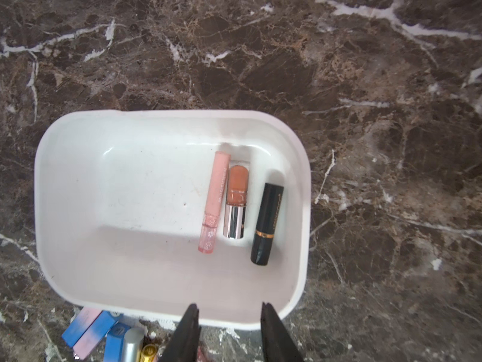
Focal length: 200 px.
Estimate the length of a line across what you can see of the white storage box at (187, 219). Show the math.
Real size ~ 24.4 cm
Edge pixels: (35, 217), (309, 221)
Size in the image = sqrt((309 - 35)**2 + (221 - 217)**2) = 274 px
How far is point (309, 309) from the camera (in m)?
0.223
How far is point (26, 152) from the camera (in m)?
0.266
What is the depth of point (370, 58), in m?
0.201
